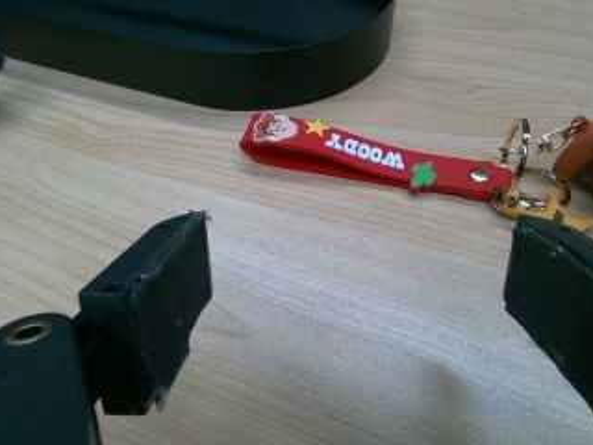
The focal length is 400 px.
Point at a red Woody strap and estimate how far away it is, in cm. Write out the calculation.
Position in the image: (290, 143)
Edge pixels: (244, 133), (511, 179)
Apparent size = √((511 − 244)² + (179 − 133)²) = 271 px
True size ≈ 10.7 cm
Distance = focal length × true size ÷ apparent size = 400 × 10.7 ÷ 271 = 15.8 cm
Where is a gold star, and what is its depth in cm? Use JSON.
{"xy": [315, 127], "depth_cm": 16.4}
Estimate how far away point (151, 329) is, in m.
0.07
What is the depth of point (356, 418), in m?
0.11
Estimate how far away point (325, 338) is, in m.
0.12
